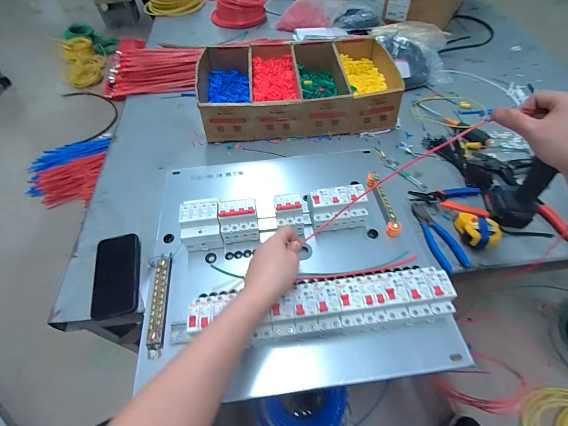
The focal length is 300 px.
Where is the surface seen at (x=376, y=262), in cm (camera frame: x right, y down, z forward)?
(18.9, 10.1, 61.0)

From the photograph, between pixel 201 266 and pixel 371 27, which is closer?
pixel 201 266

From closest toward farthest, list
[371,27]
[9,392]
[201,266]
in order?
[201,266] → [9,392] → [371,27]

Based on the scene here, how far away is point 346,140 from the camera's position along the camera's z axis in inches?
32.26

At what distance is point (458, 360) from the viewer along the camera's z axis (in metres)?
0.467

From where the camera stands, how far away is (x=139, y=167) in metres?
0.772

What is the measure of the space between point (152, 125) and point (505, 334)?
1226 millimetres

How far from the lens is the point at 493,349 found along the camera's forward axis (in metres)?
0.905

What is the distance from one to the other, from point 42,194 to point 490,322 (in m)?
1.796

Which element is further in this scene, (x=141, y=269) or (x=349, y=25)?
(x=349, y=25)

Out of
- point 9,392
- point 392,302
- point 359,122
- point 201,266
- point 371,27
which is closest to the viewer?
point 392,302

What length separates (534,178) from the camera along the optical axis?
1.895ft

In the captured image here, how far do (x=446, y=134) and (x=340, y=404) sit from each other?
78.9 centimetres

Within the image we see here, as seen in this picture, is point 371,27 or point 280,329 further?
point 371,27

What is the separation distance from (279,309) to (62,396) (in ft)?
3.560

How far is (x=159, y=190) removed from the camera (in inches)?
27.87

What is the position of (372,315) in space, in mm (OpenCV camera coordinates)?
(140, 162, 470)

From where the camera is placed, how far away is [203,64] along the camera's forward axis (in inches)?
34.69

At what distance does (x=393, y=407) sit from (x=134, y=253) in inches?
31.06

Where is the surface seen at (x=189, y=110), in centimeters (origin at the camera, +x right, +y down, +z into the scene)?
(-28.4, -30.7, 89.7)

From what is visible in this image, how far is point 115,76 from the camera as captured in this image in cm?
101.6

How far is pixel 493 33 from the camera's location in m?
1.223

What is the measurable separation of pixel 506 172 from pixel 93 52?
2.577m
